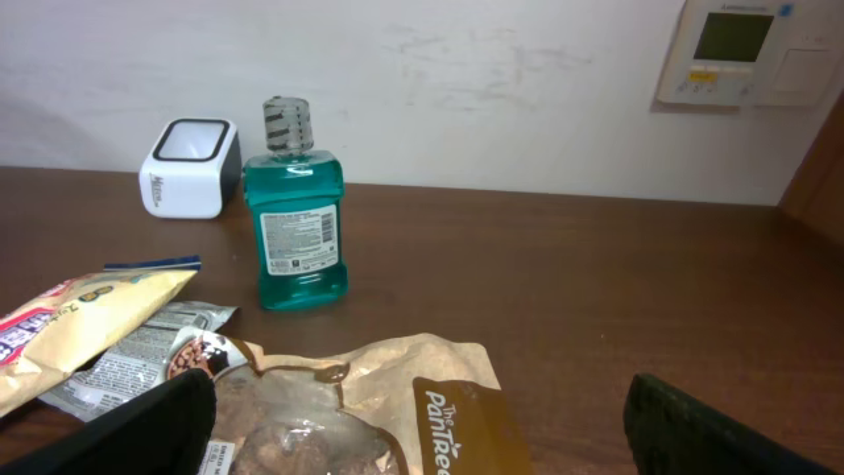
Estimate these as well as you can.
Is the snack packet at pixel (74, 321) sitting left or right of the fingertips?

Left.

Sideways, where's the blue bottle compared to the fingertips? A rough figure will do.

Left 9 cm.

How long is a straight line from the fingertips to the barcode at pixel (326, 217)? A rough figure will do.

Approximately 26 cm.

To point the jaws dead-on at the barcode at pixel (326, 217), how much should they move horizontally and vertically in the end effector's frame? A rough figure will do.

Left 8 cm and down 6 cm.

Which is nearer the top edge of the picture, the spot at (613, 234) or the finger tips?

The spot at (613, 234).

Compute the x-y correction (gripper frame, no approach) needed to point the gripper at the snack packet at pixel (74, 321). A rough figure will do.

Left 22 cm and down 9 cm.

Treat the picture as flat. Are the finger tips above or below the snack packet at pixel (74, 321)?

Below.

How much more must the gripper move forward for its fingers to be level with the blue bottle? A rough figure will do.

Approximately 23 cm.

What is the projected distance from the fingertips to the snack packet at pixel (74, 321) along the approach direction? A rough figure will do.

Approximately 15 cm.

